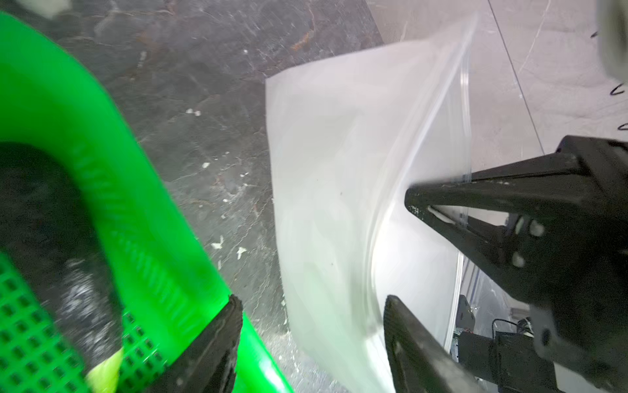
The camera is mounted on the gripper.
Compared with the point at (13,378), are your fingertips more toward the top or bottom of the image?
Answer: top
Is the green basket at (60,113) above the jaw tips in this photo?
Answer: yes
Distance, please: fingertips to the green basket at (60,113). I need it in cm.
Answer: 15.4 cm
